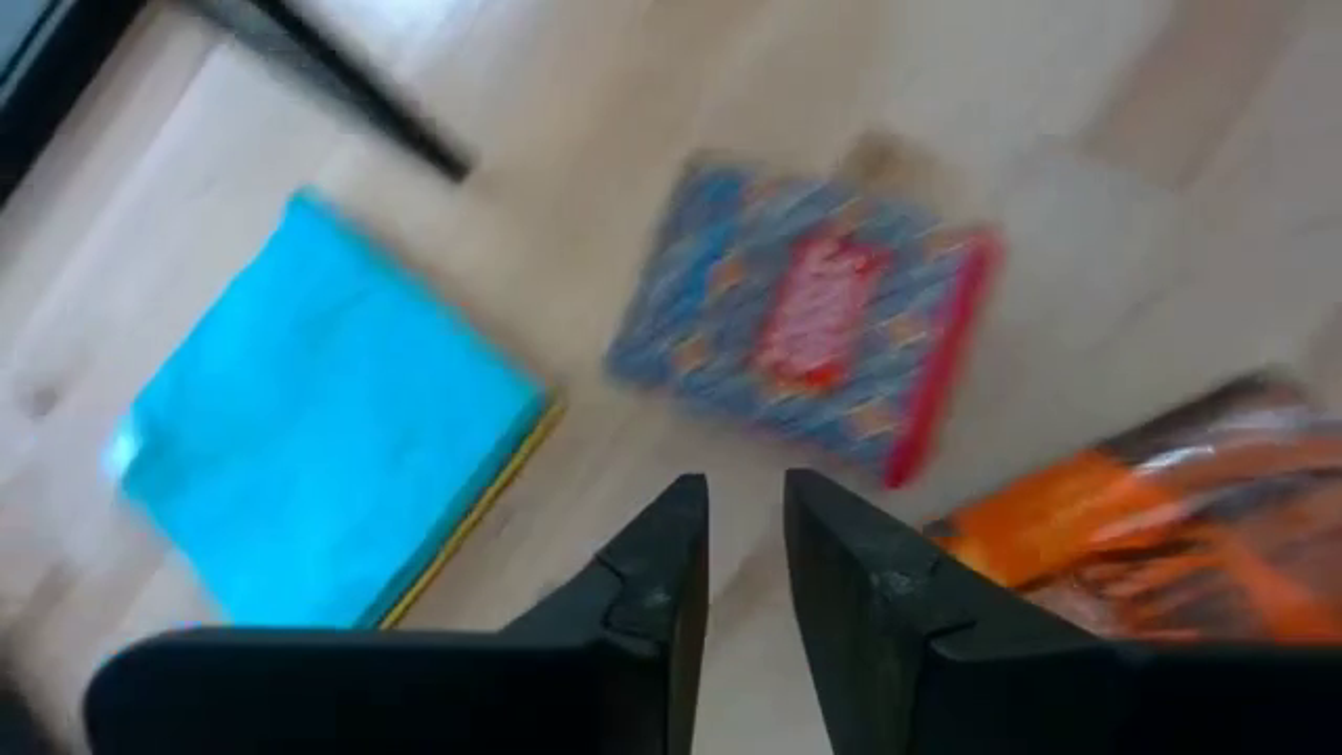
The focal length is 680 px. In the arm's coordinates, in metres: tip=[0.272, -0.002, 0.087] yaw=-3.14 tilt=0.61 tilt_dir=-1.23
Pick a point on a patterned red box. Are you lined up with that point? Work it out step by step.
Patterned red box: at (808, 347)
Going straight down, the gripper lands at: (783, 517)
Offset right in the picture: about 0.011 m
Offset up in the picture: about 0.038 m
Picture right, in the arm's axes = (cos(yaw), sin(yaw)) = (cos(-3.14), sin(-3.14)) = (-1.000, -0.002)
Picture up, in the arm's axes = (-sin(yaw), cos(yaw)) = (0.002, -1.000)
Move = offset right * picture right + offset up * picture up = 0.011 * (-1.000, -0.002) + 0.038 * (0.002, -1.000) = (-0.011, -0.038) m
New position = tip + move = (0.272, -0.002) + (-0.011, -0.038) = (0.261, -0.040) m
Length of the move = sqrt((-0.011)^2 + (-0.038)^2) = 0.040 m
Lined up (within 0.02 m)? 0.040 >= 0.02, so no
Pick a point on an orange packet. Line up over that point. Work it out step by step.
Orange packet: at (1133, 527)
Going straight down, the gripper lands at: (783, 517)
Offset right in the picture: about 0.087 m
Offset up in the picture: about -0.003 m
Picture right, in the arm's axes = (cos(yaw), sin(yaw)) = (cos(-3.14), sin(-3.14)) = (-1.000, -0.002)
Picture up, in the arm's axes = (-sin(yaw), cos(yaw)) = (0.002, -1.000)
Move = offset right * picture right + offset up * picture up = 0.087 * (-1.000, -0.002) + (-0.003) * (0.002, -1.000) = (-0.087, 0.003) m
New position = tip + move = (0.272, -0.002) + (-0.087, 0.003) = (0.185, 0.001) m
Length of the move = sqrt((-0.087)^2 + 0.003^2) = 0.087 m
Lined up already (within 0.02 m)? 0.087 >= 0.02, so no
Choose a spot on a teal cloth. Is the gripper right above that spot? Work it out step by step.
Teal cloth: at (317, 472)
Going straight down, the gripper lands at: (783, 517)
Offset right in the picture: about -0.149 m
Offset up in the picture: about 0.014 m
Picture right, in the arm's axes = (cos(yaw), sin(yaw)) = (cos(-3.14), sin(-3.14)) = (-1.000, -0.002)
Picture up, in the arm's axes = (-sin(yaw), cos(yaw)) = (0.002, -1.000)
Move = offset right * picture right + offset up * picture up = -0.149 * (-1.000, -0.002) + 0.014 * (0.002, -1.000) = (0.149, -0.014) m
New position = tip + move = (0.272, -0.002) + (0.149, -0.014) = (0.421, -0.016) m
Length of the move = sqrt(0.149^2 + (-0.014)^2) = 0.150 m
Lined up (within 0.02 m)? 0.150 >= 0.02, so no
